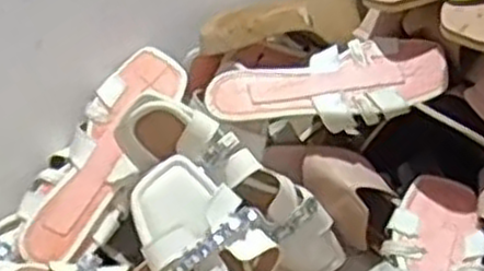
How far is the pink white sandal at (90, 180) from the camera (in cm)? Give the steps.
Edges: (165, 53), (35, 261)
Real span ≈ 23.9 cm
Span in the image = sqrt((165 - 35)^2 + (261 - 53)^2) = 245 px
Focal length ≈ 820 px
Depth = focal length * real span / span in the image = 820 * 23.9 / 245 = 80.0 cm
